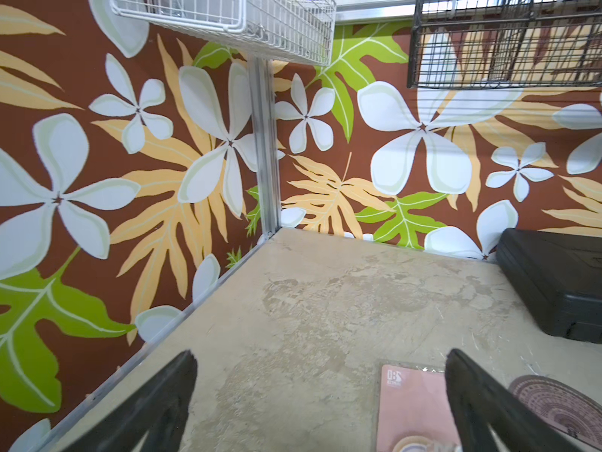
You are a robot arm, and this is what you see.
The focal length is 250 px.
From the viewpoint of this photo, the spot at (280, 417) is 0.25 m away.
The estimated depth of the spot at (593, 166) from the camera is 0.37 m.
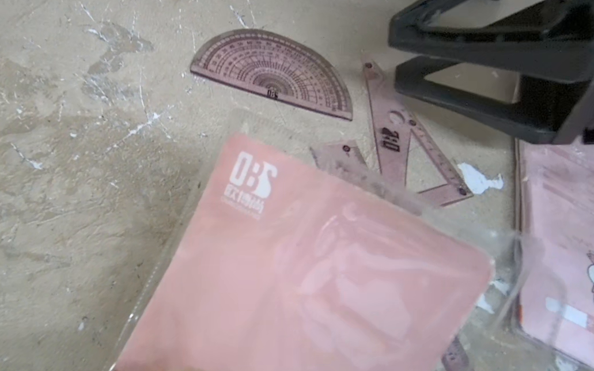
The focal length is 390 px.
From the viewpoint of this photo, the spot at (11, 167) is 0.15 m away.
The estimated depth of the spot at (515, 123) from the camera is 0.23 m.
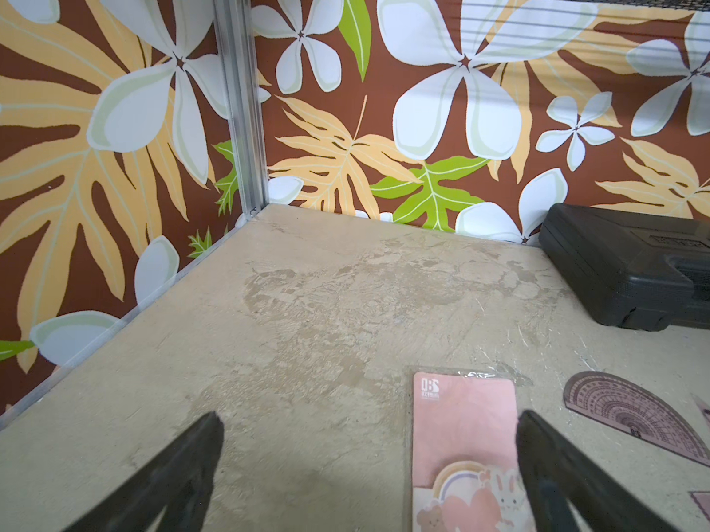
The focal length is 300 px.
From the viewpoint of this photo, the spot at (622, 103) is 0.37 m away.
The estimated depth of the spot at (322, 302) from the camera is 0.33 m.
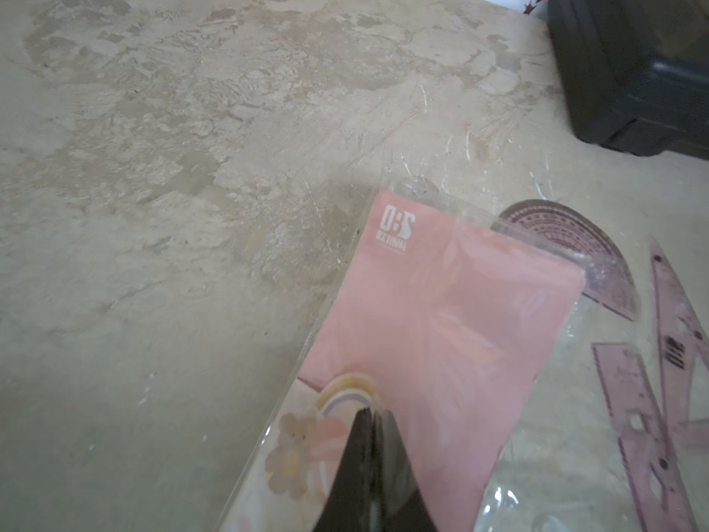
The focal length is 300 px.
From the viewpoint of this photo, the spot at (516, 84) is 0.24 m away.
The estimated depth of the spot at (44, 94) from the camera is 0.19 m.
